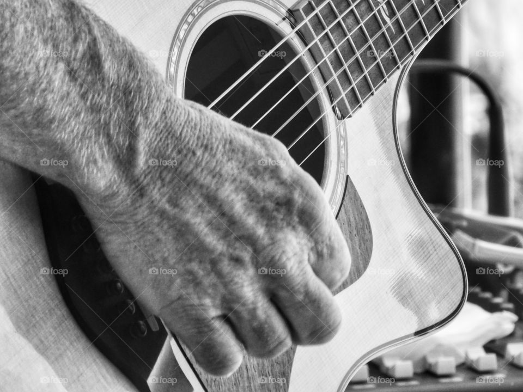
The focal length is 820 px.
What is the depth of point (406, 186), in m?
0.520
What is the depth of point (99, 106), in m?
0.329
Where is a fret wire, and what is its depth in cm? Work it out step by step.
Position in the image: (372, 48)
Edge pixels: (355, 7), (375, 91)
Apparent size = √((375 - 355)² + (91 - 7)²) = 86 px
Real size ≈ 5.0 cm
Depth = focal length × real size / apparent size = 820 × 5.0 / 86 = 47.7 cm
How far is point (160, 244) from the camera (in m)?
0.350
